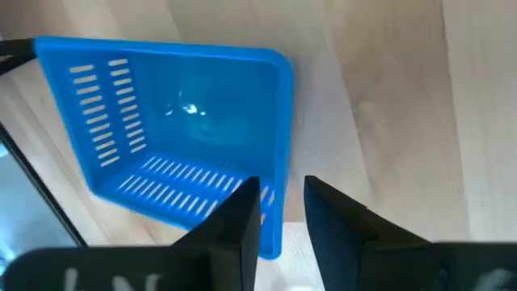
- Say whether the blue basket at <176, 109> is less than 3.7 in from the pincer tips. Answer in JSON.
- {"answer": false}
